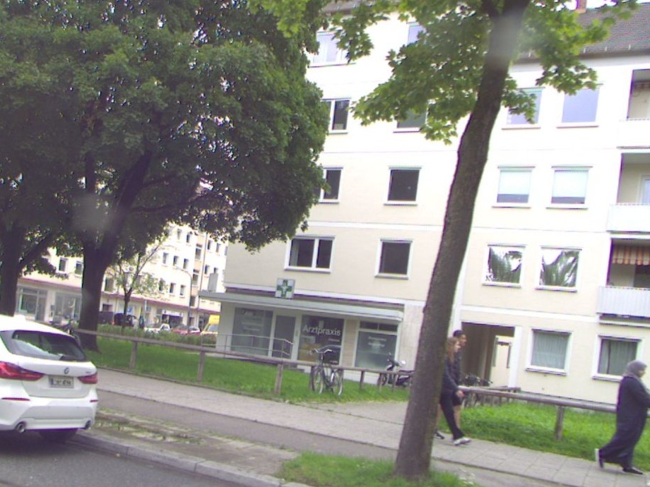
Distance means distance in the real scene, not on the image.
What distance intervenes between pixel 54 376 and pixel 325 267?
77.7 feet

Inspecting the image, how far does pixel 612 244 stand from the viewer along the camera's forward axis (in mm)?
27124

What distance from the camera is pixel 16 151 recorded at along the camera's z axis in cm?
1528

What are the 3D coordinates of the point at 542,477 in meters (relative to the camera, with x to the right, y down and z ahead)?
(2.85, 3.01, 9.57)

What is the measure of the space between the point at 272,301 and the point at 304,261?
526 centimetres

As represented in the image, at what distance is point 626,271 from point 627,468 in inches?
719

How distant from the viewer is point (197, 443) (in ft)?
28.6

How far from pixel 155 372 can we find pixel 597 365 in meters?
17.3

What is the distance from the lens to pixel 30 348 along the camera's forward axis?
279 inches

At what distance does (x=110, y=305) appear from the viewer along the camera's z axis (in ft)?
202

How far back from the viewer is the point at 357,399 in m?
18.3

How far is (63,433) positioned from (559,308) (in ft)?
73.8

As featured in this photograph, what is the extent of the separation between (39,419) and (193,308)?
68.4 m

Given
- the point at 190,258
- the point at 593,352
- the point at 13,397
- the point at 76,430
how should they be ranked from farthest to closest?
the point at 190,258
the point at 593,352
the point at 76,430
the point at 13,397

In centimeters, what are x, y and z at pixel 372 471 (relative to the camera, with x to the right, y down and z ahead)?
(53, 244, 773)

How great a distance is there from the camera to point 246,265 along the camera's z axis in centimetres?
3195

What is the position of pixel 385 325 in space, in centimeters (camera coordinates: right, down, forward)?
(271, 371, 3300)

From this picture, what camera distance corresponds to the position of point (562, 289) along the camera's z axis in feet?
89.6

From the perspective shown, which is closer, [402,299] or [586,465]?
[586,465]

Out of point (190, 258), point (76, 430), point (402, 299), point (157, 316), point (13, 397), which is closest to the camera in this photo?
point (13, 397)

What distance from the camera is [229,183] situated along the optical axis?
51.4ft

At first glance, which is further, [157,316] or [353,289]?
[157,316]

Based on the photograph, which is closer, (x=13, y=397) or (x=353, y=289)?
(x=13, y=397)
